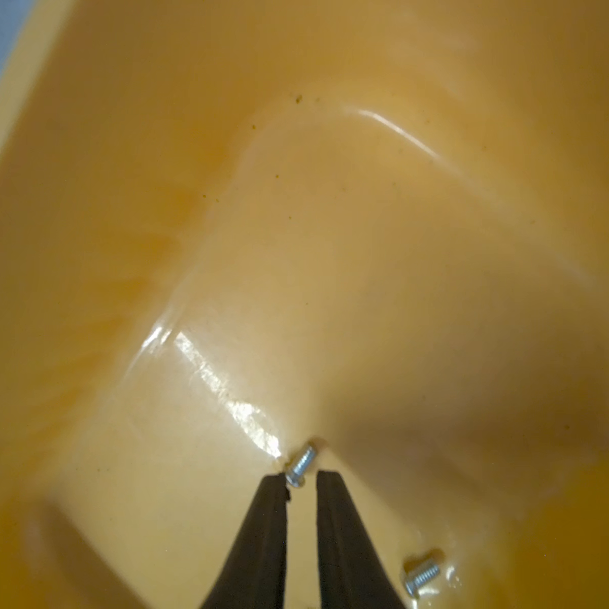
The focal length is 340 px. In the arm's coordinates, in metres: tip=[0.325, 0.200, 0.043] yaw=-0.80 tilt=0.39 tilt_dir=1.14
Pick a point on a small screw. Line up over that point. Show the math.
Small screw: at (301, 462)
Spot straight below the gripper: (311, 440)
Offset right in the image ~ -0.003 m
Offset up in the image ~ -0.006 m
Image right, in the arm's axes = (cos(yaw), sin(yaw)) = (cos(-0.80), sin(-0.80)) = (0.697, -0.717)
Image up, in the arm's axes = (-sin(yaw), cos(yaw)) = (0.717, 0.697)
Move = offset right * image right + offset up * image up = -0.003 * (0.697, -0.717) + (-0.006) * (0.717, 0.697) = (-0.006, -0.002) m
Goal = tip + move = (0.325, 0.200) + (-0.006, -0.002) = (0.319, 0.198) m
Length of the move = sqrt((-0.006)**2 + (-0.002)**2) = 0.006 m
Lined up before moving (within 0.02 m)? 0.006 < 0.02, so yes
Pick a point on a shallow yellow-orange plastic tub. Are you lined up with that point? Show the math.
Shallow yellow-orange plastic tub: at (420, 233)
Spot straight below the gripper: (311, 440)
Offset right in the image ~ 0.034 m
Offset up in the image ~ 0.068 m
Image right, in the arm's axes = (cos(yaw), sin(yaw)) = (cos(-0.80), sin(-0.80)) = (0.697, -0.717)
Image up, in the arm's axes = (-sin(yaw), cos(yaw)) = (0.717, 0.697)
Move = offset right * image right + offset up * image up = 0.034 * (0.697, -0.717) + 0.068 * (0.717, 0.697) = (0.072, 0.023) m
Goal = tip + move = (0.325, 0.200) + (0.072, 0.023) = (0.397, 0.223) m
Length of the move = sqrt(0.072**2 + 0.023**2) = 0.076 m
Lined up (within 0.02 m)? 0.076 >= 0.02, so no
